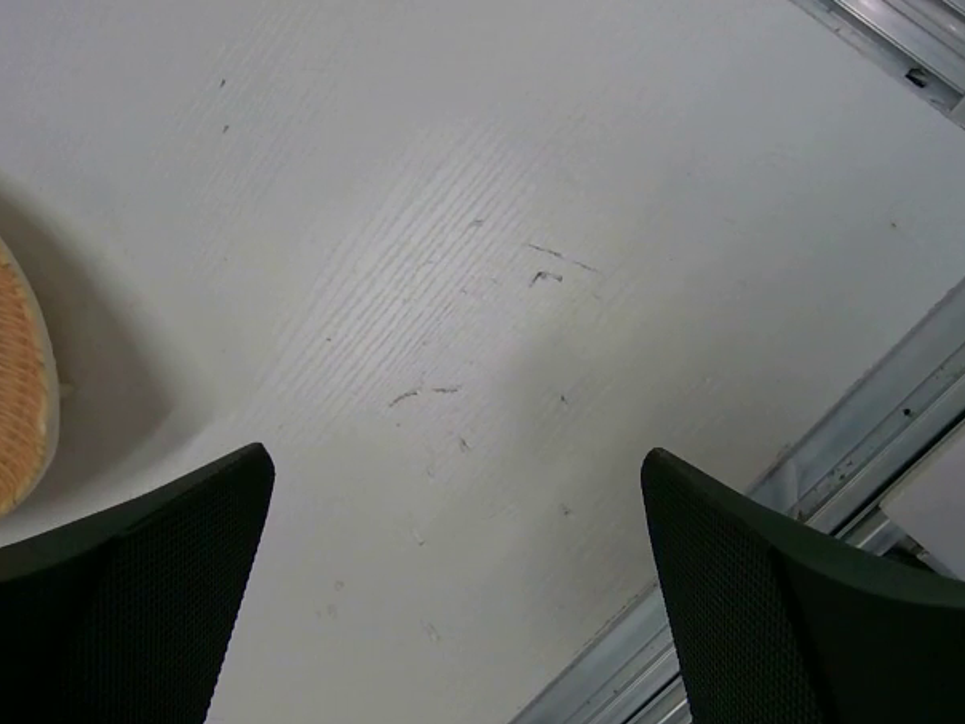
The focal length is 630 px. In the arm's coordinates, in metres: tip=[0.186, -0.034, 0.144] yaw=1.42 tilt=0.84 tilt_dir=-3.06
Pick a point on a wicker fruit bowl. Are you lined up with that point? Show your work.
Wicker fruit bowl: at (13, 382)
Going straight down, the gripper lands at: (542, 407)
Offset right in the picture ≈ -0.248 m
Offset up in the picture ≈ 0.009 m
Picture right, in the arm's axes = (cos(yaw), sin(yaw)) = (cos(1.42), sin(1.42)) = (0.150, 0.989)
Picture up, in the arm's axes = (-sin(yaw), cos(yaw)) = (-0.989, 0.150)
Move = offset right × picture right + offset up × picture up = -0.248 × (0.150, 0.989) + 0.009 × (-0.989, 0.150) = (-0.046, -0.244) m
New position = tip + move = (0.186, -0.034) + (-0.046, -0.244) = (0.140, -0.278) m
Length of the move = √((-0.046)² + (-0.244)²) = 0.248 m
Lined up (within 0.02 m)? 0.248 ≥ 0.02, so no
